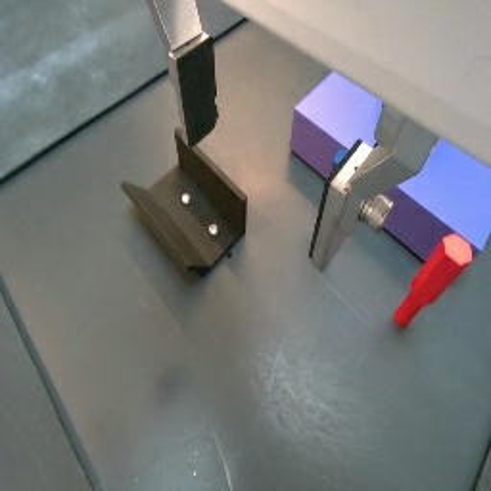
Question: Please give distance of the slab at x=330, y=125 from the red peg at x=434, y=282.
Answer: 18.0 centimeters

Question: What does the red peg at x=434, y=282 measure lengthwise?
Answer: 9.6 centimeters

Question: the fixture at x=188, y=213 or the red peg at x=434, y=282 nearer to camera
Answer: the red peg

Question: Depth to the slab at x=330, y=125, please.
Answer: 35.7 centimeters

